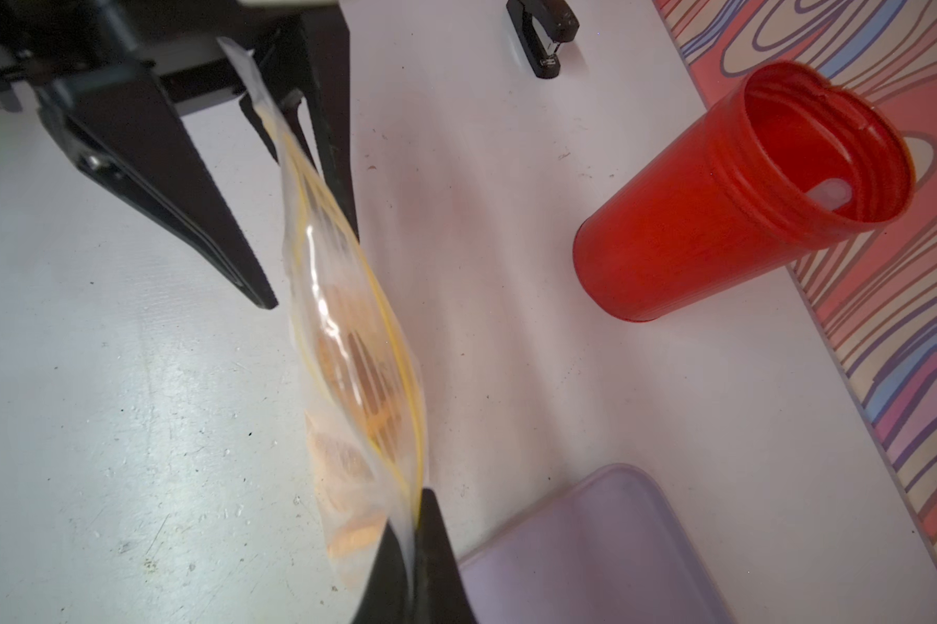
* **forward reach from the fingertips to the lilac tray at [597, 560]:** 9.3 centimeters.
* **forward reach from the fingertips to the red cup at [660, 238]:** 17.8 centimeters.
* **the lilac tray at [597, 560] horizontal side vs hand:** Right.
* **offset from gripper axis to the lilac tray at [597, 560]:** Right by 12.8 centimeters; down by 18.0 centimeters.
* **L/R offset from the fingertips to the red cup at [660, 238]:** Right by 16.4 centimeters.
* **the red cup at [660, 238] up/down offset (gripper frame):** Up by 2.1 centimeters.
